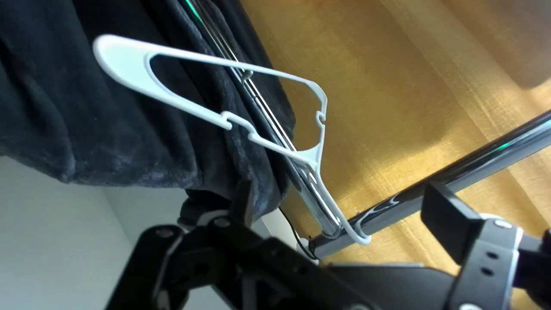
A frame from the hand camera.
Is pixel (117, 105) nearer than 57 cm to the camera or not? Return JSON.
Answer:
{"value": true}
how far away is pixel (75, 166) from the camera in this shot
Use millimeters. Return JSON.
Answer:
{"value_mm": 207}
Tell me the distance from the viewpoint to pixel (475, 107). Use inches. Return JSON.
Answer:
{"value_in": 29.0}
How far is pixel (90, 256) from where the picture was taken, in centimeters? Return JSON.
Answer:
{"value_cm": 115.6}
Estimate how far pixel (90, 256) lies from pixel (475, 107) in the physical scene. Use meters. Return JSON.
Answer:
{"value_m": 1.311}
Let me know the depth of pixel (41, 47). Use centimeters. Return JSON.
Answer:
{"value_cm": 23.2}
